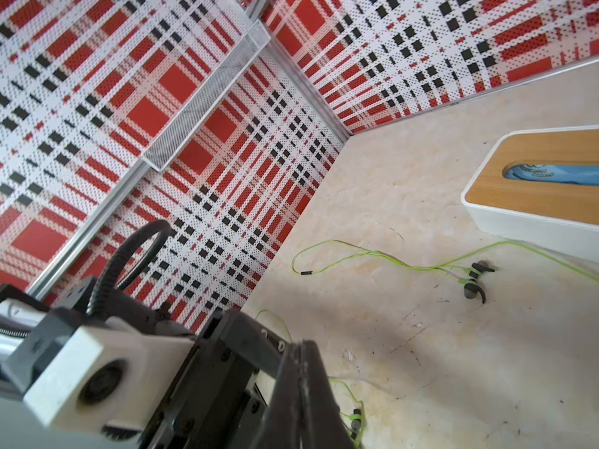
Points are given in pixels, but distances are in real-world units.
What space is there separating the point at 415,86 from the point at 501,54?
0.182 metres

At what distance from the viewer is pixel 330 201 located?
730mm

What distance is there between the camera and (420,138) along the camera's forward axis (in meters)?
0.591

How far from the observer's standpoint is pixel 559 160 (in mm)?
283

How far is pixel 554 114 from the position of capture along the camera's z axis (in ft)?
1.261

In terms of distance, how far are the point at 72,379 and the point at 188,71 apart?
766 mm

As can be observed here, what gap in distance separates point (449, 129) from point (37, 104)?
0.890 m

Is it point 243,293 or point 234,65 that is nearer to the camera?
point 234,65

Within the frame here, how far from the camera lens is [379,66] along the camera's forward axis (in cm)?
65.1

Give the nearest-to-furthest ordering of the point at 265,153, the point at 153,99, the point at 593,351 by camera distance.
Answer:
the point at 593,351 < the point at 153,99 < the point at 265,153

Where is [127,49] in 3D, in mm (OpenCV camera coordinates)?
(-421, -400, 608)

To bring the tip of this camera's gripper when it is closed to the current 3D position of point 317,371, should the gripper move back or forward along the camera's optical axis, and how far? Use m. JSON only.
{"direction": "back", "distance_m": 0.020}

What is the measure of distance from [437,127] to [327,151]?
423 millimetres

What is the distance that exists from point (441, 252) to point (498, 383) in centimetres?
17.3

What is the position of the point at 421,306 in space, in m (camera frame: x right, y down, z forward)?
(0.178, 0.111, 0.366)

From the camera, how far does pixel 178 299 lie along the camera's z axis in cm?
72.3

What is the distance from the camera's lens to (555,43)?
1.423ft

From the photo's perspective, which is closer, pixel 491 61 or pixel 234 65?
pixel 491 61

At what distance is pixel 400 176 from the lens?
56.6 cm

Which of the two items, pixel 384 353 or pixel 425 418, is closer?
pixel 425 418

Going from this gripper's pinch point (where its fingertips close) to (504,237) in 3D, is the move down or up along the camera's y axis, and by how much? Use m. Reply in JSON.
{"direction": "up", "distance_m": 0.034}

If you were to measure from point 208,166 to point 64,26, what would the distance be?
1.312 ft

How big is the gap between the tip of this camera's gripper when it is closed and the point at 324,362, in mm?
376

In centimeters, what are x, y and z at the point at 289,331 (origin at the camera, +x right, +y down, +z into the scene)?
(-2.1, 21.3, 53.9)

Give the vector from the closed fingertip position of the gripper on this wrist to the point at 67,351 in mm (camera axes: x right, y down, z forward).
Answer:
(-92, -2, 4)

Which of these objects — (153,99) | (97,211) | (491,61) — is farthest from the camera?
(153,99)

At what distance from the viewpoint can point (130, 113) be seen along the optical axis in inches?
24.47
